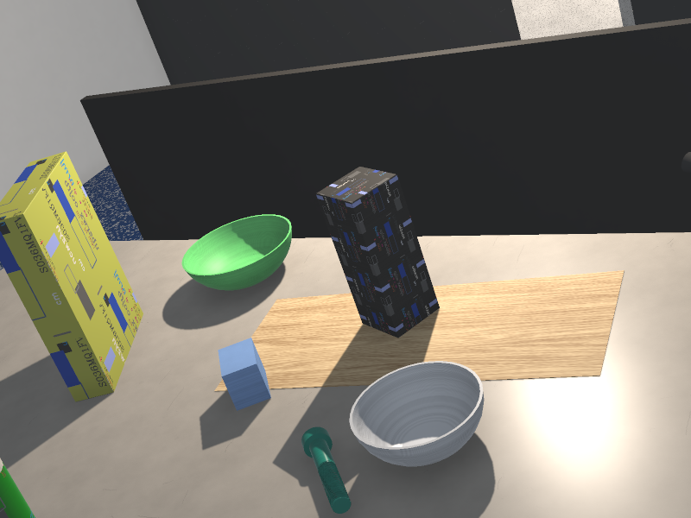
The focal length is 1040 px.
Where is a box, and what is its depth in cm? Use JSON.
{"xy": [68, 275], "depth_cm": 133.0}
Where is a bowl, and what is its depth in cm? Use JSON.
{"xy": [419, 413], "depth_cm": 111.3}
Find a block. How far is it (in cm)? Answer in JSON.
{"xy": [244, 374], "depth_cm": 122.3}
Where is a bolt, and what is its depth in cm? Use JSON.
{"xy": [326, 467], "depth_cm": 105.7}
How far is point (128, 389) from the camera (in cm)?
136.7
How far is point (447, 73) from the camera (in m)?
1.61
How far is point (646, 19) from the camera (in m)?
3.47
